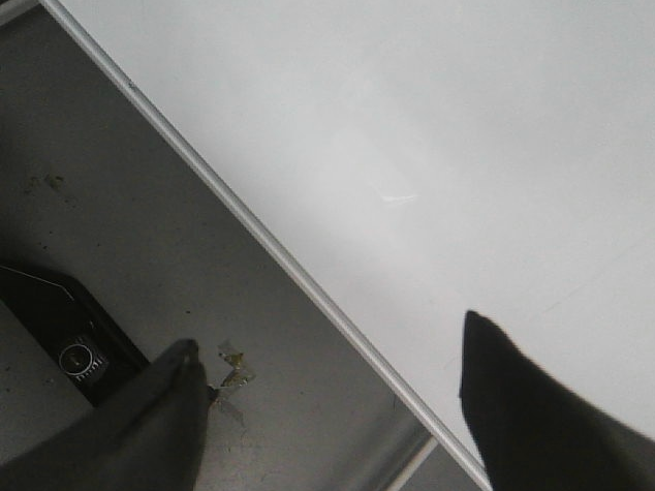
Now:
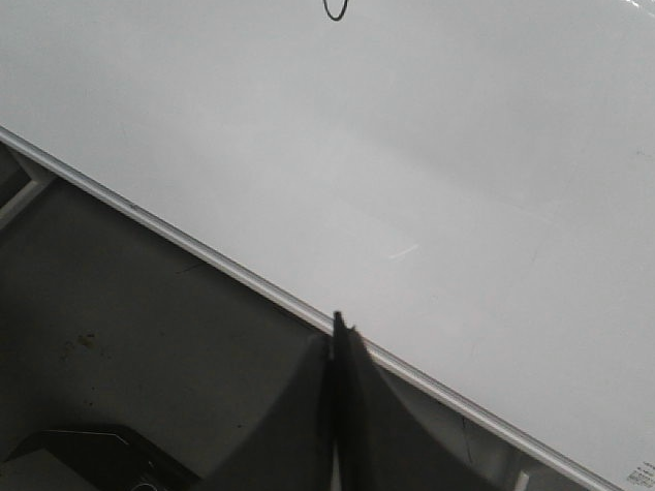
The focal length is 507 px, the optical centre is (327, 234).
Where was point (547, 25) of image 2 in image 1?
out of view
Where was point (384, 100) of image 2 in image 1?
[458, 77]
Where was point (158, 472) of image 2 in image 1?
[97, 335]
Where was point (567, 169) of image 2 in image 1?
[633, 232]
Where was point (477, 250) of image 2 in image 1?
[494, 274]
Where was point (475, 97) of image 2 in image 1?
[566, 115]
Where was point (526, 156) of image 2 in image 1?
[594, 201]
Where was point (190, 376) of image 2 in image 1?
[151, 250]
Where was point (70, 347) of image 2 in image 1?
[35, 184]
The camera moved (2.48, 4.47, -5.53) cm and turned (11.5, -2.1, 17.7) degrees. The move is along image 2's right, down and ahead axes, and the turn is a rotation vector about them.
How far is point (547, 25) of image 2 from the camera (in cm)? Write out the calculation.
Same point in image 1: out of view, so can't triangulate
Estimated depth: about 31.0 cm
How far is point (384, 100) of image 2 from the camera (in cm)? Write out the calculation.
Same point in image 1: (458, 77)
Lens distortion: small
With the camera's turn undone = (458, 77) rotated by (-11.5, 2.1, -17.7) degrees = (434, 148)
Disparity in x = 434 - 384 = 50 px
Pixels from centre = 434 - 327 = 107 px
Depth = (focal length * move right - pixels from centre * move ahead) / disparity = (507 * 2.48 - 107 * (-5.53)) / 50 = (1257.36 - (-591.71)) / 50 = 1849.07 / 50 = 37.0 cm
